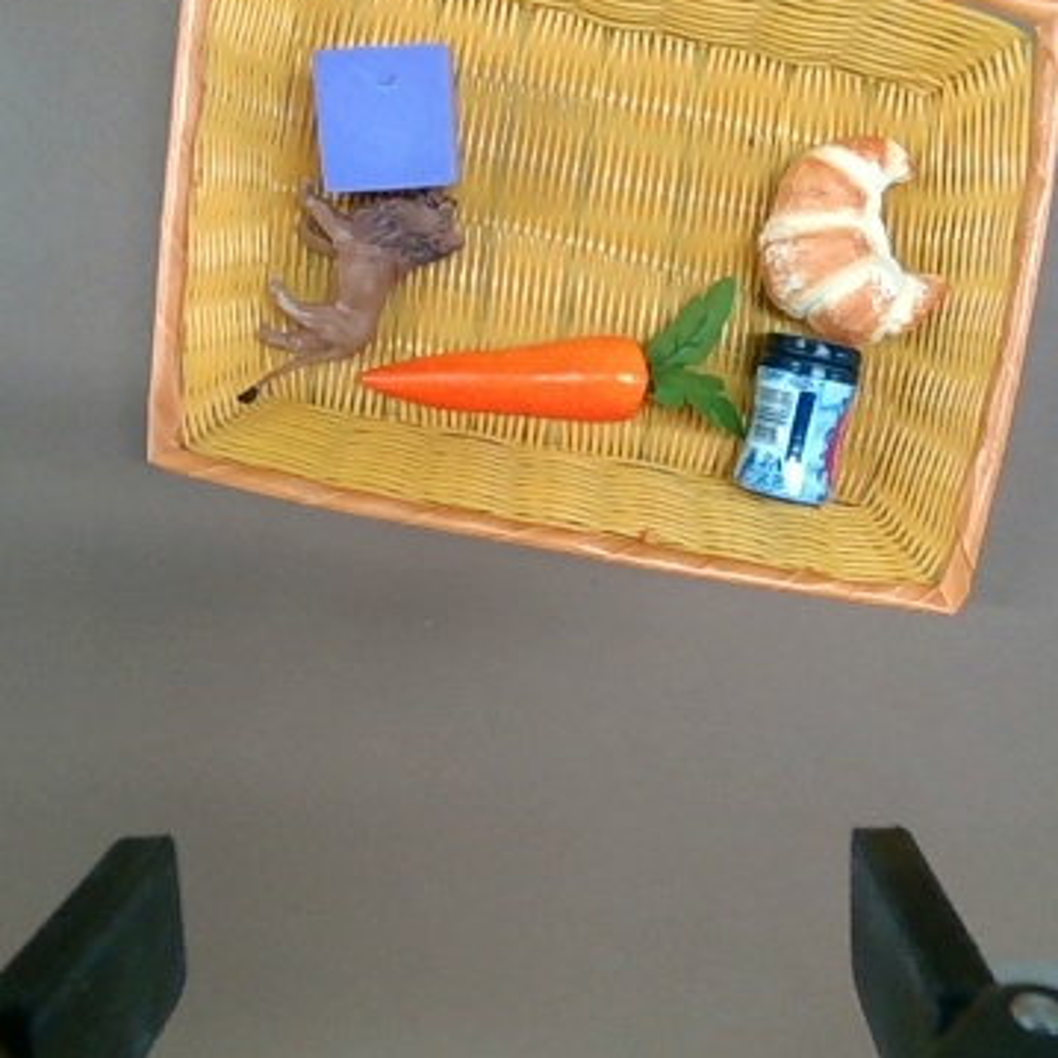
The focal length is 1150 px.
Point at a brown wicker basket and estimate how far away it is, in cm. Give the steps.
Position in the image: (652, 60)
Endpoints: (167, 150), (1028, 309)
Size in the image = √((1028 - 167)² + (309 - 150)²) = 876 px
Physical size ≈ 39.5 cm
Depth = focal length × physical size / size in the image = 1150 × 39.5 / 876 = 51.9 cm
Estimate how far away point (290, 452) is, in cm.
54.0
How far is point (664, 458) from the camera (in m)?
0.587
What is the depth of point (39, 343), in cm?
57.5
